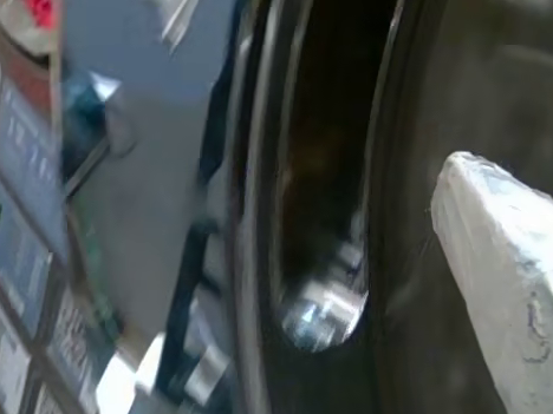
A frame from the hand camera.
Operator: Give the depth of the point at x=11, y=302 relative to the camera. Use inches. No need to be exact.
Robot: Around 30in.
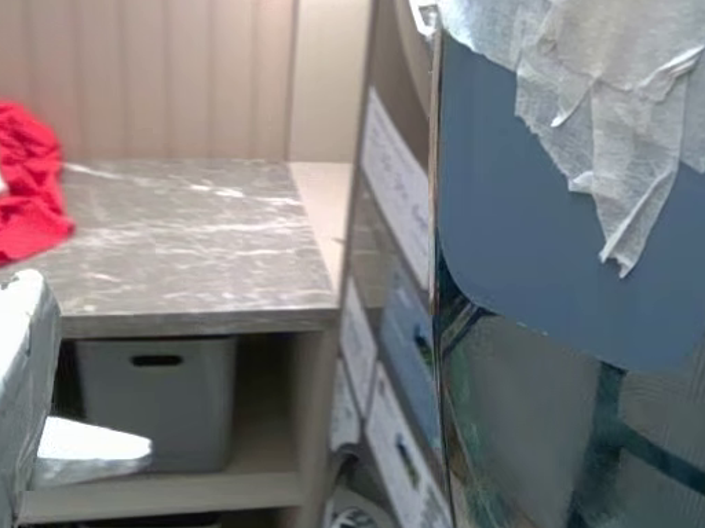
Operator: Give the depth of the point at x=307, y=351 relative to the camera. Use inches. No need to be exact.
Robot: Around 57in.
